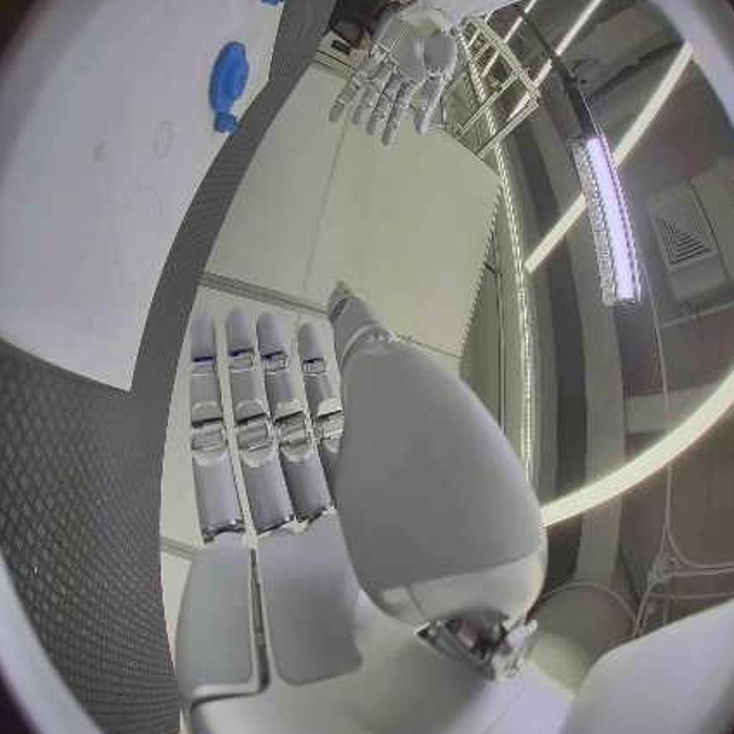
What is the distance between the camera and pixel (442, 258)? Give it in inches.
41.1 in
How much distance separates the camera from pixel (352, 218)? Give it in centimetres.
90.5 cm
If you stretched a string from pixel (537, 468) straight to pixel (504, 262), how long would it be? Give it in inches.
60.9 in
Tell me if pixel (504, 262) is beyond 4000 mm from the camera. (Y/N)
N
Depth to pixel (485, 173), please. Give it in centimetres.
99.4 cm
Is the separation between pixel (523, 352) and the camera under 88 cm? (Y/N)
N
